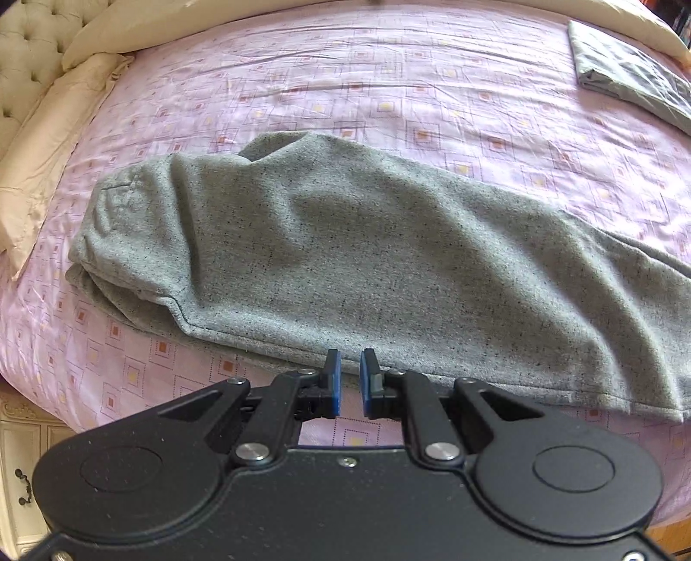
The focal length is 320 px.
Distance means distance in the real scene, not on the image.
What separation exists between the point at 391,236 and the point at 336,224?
1.85 inches

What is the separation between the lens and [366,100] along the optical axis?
33.6 centimetres

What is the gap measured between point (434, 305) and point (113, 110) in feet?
2.425

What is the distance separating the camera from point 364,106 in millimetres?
333

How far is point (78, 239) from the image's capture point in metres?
0.304

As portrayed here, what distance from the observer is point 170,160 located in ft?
1.057

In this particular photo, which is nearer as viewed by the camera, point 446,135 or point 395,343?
point 395,343

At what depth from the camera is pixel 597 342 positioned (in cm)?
19.7

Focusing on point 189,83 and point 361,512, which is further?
point 189,83

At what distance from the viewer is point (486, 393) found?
88 millimetres

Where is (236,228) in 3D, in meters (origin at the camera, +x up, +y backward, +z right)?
(0.050, -0.275, -0.101)

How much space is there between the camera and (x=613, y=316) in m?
0.200

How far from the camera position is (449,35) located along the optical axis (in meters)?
0.372

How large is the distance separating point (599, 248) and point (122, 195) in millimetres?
515

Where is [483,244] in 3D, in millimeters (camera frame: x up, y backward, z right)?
(31, -239, 107)

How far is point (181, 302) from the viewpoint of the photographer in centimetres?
25.9

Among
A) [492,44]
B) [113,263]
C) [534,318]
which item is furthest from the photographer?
[492,44]

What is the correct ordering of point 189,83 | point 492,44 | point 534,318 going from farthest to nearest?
1. point 189,83
2. point 492,44
3. point 534,318

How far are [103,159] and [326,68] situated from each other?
1.346 ft

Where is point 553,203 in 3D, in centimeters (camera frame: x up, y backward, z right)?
(7.6, -25.7, 19.6)

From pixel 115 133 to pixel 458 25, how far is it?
0.634m

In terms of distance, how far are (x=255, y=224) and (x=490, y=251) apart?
0.198m

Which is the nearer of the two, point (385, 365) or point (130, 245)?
point (385, 365)
